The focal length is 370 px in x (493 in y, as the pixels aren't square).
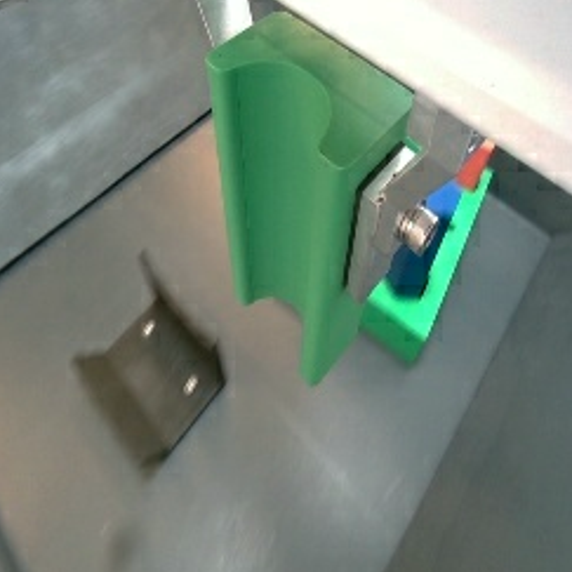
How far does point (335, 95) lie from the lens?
114 mm

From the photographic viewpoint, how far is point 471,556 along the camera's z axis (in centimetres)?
29.2

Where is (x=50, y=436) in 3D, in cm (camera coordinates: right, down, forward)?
(-24.5, 11.8, 37.9)

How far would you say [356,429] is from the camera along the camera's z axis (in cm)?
38.8

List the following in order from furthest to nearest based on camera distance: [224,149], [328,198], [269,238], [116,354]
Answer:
[116,354], [269,238], [224,149], [328,198]

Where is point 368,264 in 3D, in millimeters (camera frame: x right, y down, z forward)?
(27, -5, 121)

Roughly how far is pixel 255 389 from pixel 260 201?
0.274 meters

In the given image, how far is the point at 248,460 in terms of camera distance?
37.3cm

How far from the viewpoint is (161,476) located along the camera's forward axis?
36.5 centimetres

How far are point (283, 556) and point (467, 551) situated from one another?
0.515 ft

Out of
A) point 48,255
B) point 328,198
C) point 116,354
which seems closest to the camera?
point 328,198

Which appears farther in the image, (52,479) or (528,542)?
(52,479)

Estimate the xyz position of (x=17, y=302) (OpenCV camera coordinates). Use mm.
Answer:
(-329, 15, 446)

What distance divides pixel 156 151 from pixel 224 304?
9.42 inches

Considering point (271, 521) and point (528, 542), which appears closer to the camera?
point (528, 542)

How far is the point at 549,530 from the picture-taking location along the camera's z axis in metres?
0.272

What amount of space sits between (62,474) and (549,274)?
1.909 feet

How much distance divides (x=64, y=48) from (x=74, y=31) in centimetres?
2.3

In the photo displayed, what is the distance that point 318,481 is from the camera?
36.6 centimetres

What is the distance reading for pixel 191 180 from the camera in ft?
1.766

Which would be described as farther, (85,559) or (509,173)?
(509,173)

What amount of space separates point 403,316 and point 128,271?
0.338m

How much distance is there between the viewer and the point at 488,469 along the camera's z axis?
1.091 ft
